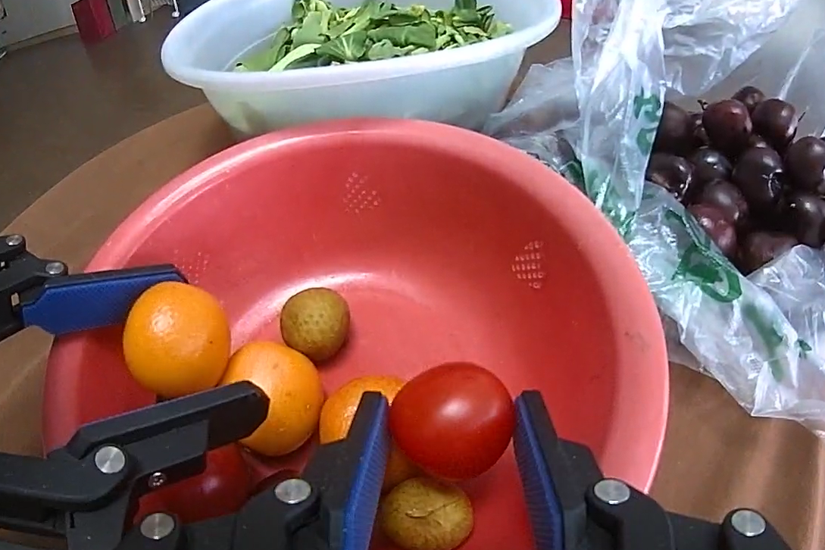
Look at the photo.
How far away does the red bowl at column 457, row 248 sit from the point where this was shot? 19.0 centimetres
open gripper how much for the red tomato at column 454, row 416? 3.0 centimetres
